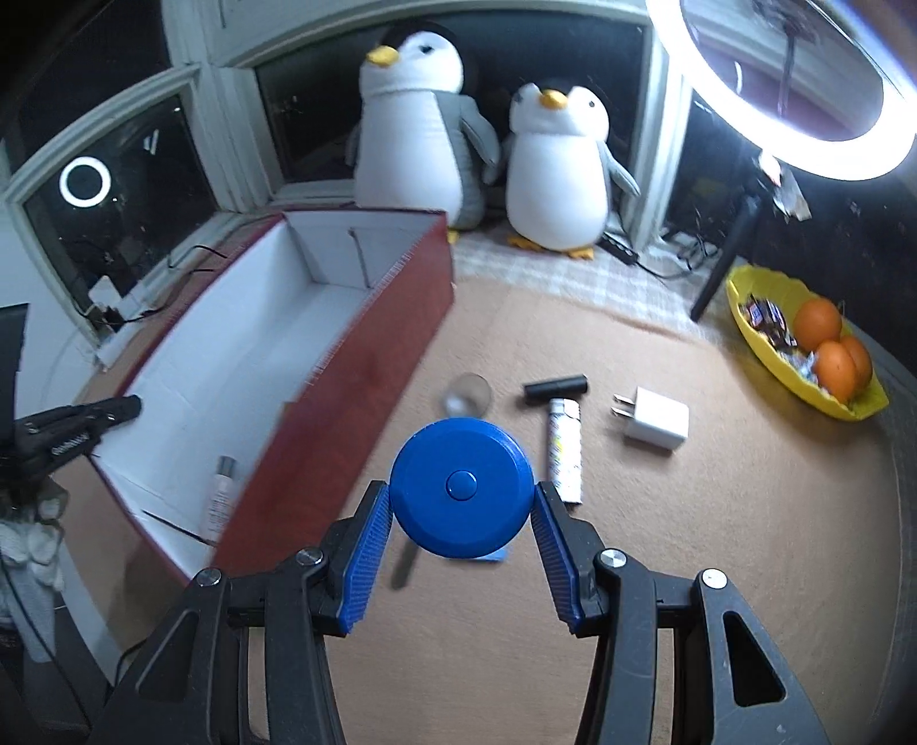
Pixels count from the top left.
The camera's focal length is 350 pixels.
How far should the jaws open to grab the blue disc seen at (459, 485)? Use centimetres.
4.8 cm
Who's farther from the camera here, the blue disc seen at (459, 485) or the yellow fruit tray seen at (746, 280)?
the yellow fruit tray
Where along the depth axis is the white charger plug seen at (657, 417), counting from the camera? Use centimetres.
23.8 cm
